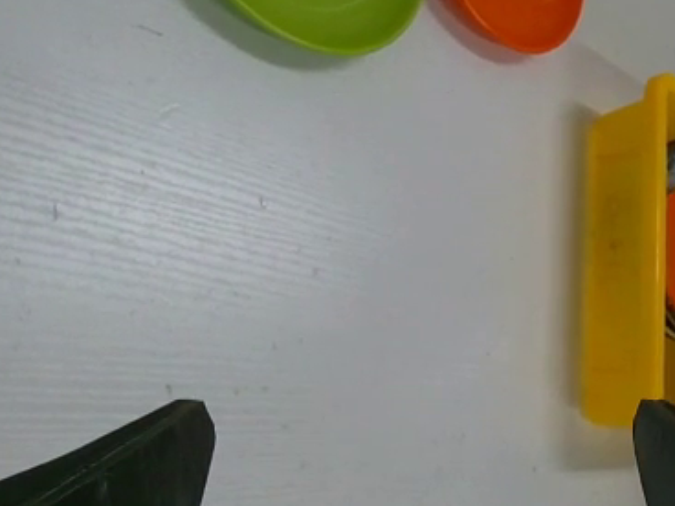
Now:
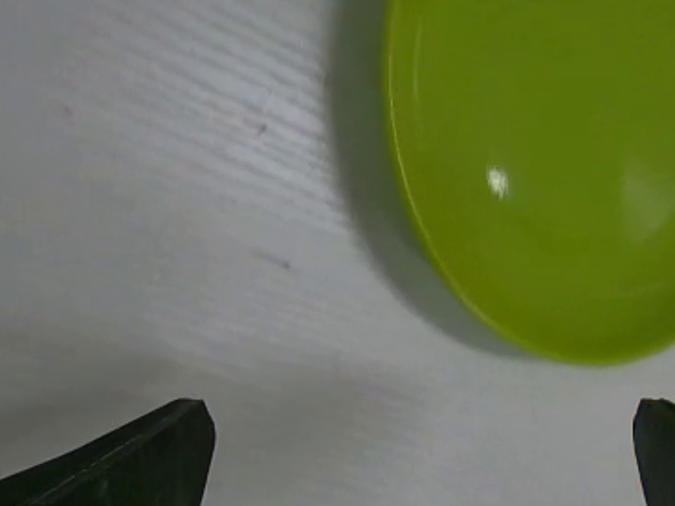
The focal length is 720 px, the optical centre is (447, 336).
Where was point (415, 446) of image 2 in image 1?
[266, 147]
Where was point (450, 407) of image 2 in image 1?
[280, 124]
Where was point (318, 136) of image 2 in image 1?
out of view
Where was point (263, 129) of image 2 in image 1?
out of view
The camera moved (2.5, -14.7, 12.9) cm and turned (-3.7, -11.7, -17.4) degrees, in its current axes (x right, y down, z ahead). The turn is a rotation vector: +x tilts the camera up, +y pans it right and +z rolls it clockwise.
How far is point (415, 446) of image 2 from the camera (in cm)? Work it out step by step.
Same point in image 1: (266, 147)
Lens distortion: small
With the camera's turn undone = (266, 147) rotated by (3.7, 11.7, 17.4) degrees = (483, 78)
Parallax in y = 78 - 446 = -368 px
Pixels from centre = 78 - 336 = -258 px
Depth = (focal length × move down - pixels from centre × move ahead) / parallax = (720 × (-14.7) - (-258) × 12.9) / (-368) = (-10584 - (-3328.2)) / (-368) = -7255.8 / (-368) = 19.7 cm
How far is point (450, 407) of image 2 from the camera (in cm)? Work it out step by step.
Same point in image 1: (280, 124)
Lens distortion: small
With the camera's turn undone = (280, 124) rotated by (3.7, 11.7, 17.4) degrees = (504, 58)
Parallax in y = 58 - 407 = -349 px
Pixels from centre = 58 - 336 = -278 px
Depth = (focal length × move down - pixels from centre × move ahead) / parallax = (720 × (-14.7) - (-278) × 12.9) / (-349) = (-10584 - (-3586.2)) / (-349) = -6997.8 / (-349) = 20.1 cm
